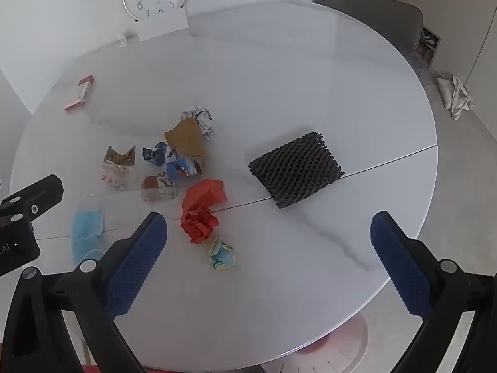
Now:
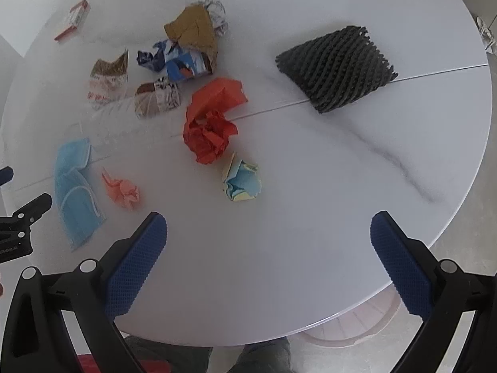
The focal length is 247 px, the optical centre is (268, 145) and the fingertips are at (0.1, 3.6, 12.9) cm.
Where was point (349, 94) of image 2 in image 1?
[301, 193]
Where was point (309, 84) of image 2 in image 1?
[272, 186]
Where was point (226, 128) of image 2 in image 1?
[211, 220]
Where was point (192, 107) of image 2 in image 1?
[186, 200]
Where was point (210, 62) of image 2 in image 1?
[199, 166]
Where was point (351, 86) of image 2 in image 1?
[304, 186]
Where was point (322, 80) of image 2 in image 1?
[281, 183]
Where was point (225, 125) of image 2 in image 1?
[210, 218]
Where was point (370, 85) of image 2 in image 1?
[319, 184]
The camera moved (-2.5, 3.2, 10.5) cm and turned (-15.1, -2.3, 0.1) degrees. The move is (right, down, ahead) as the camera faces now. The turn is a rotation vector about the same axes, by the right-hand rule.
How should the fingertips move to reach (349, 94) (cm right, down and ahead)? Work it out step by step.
Match in image 1: (301, 193)
Lens distortion: too large to triangulate
Depth: about 25.9 cm
Right of the camera: about 8.9 cm
Down from the camera: about -5.6 cm
Offset = (right, down, depth) - fingertips = (8.9, -5.6, 25.9) - (0.1, 3.6, 12.9) = (8.8, -9.2, 13.0) cm
Is that point where the fingertips would close? no
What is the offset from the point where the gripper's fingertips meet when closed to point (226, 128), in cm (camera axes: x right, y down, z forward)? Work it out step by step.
Match in image 1: (211, 220)
Lens distortion: too large to triangulate
Depth: about 23.1 cm
Right of the camera = (x - centre x) * depth / focal length = (226 - 268) * 23.1 / 247 = -3.9 cm
Down from the camera = (y - centre y) * depth / focal length = (128 - 145) * 23.1 / 247 = -1.6 cm
Offset = (right, down, depth) - fingertips = (-3.9, -1.6, 23.1) - (0.1, 3.6, 12.9) = (-4.0, -5.2, 10.2) cm
Is that point where the fingertips would close? no
